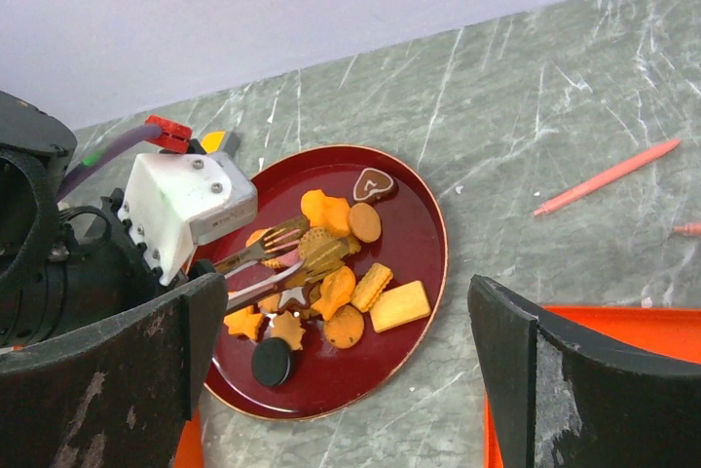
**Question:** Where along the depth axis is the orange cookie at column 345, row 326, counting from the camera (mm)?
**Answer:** 402

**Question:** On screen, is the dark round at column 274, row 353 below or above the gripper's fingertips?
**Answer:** below

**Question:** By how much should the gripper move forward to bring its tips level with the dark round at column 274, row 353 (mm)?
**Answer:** 89

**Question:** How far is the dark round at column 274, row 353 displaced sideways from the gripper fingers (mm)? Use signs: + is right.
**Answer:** -79

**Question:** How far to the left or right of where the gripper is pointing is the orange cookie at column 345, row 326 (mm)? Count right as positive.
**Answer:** -12

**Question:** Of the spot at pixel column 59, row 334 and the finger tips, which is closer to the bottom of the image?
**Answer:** the spot at pixel column 59, row 334

